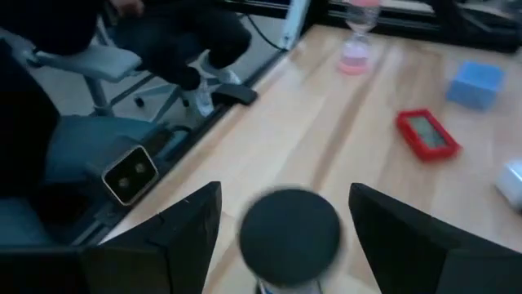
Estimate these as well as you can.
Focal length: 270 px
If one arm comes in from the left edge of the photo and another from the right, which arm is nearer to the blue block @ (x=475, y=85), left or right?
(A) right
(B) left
A
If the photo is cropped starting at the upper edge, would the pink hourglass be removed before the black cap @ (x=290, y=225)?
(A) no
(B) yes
B
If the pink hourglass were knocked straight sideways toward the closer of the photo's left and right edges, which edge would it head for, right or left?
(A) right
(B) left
A
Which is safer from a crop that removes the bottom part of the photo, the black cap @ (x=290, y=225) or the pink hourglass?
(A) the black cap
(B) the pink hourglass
B
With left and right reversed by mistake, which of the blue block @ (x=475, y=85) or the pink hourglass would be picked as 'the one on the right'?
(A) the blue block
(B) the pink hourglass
B
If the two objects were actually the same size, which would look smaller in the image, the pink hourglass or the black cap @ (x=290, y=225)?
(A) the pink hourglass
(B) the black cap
A
